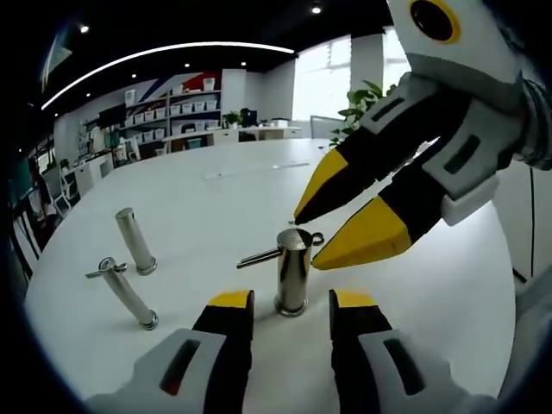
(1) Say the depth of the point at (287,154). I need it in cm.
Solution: approx. 64cm
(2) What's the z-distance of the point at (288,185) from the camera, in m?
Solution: approx. 0.36m
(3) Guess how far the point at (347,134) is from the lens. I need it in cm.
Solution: approx. 68cm
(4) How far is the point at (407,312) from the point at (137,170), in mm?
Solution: approx. 843mm
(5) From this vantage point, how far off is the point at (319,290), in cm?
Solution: approx. 14cm
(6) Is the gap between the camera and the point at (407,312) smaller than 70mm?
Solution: nope
